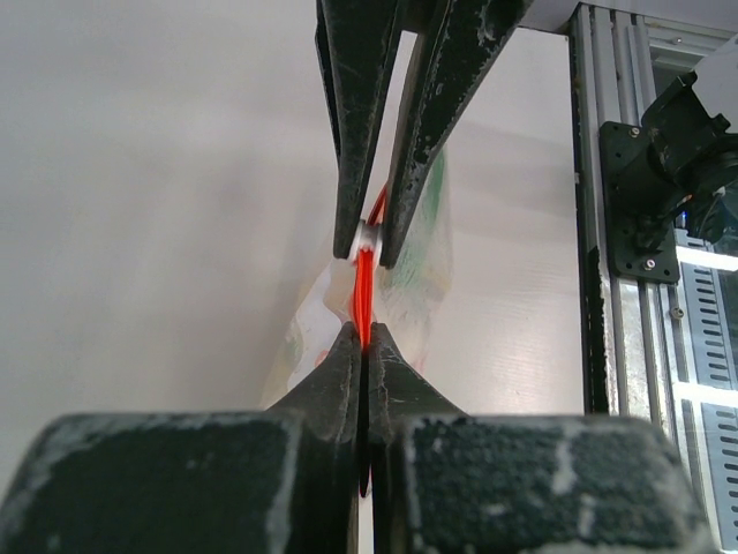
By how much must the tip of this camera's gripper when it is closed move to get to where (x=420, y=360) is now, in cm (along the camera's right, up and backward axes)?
(4.3, -5.2, -23.6)

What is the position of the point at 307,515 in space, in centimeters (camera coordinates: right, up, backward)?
(-0.6, -2.3, -4.4)

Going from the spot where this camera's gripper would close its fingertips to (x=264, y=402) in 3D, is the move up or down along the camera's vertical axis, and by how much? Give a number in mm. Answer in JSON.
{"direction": "down", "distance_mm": 86}

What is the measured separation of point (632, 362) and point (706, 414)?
76mm

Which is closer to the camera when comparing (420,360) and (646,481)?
(646,481)

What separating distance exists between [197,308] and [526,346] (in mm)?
303

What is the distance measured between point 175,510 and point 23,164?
21.53 inches

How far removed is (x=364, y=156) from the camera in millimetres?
118

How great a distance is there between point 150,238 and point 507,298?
34.8 cm

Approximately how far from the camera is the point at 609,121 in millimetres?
522

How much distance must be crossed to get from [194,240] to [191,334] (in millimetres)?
92

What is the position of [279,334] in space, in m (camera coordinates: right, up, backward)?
(-0.083, -0.050, -0.400)

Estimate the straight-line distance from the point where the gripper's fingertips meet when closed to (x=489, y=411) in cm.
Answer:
28.2

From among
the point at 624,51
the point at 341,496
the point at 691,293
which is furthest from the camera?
the point at 624,51

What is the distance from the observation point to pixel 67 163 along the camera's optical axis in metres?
0.448

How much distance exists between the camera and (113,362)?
377 millimetres

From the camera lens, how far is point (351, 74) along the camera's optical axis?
105 millimetres

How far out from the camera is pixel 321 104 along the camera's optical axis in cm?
50.7

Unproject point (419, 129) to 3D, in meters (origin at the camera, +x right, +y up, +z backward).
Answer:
(0.012, 0.037, -0.113)

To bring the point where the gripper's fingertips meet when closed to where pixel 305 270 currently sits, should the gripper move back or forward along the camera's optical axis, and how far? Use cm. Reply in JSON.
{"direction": "forward", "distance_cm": 27.7}

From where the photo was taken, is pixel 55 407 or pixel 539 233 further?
pixel 539 233

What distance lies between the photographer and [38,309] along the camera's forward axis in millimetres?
389

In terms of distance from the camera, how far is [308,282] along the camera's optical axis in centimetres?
41.6

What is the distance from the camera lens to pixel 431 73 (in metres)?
0.104

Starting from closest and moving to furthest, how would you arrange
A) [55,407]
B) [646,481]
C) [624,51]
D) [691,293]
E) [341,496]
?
[646,481] < [341,496] < [55,407] < [691,293] < [624,51]

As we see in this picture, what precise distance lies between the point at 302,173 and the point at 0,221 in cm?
28.7

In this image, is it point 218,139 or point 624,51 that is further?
point 624,51
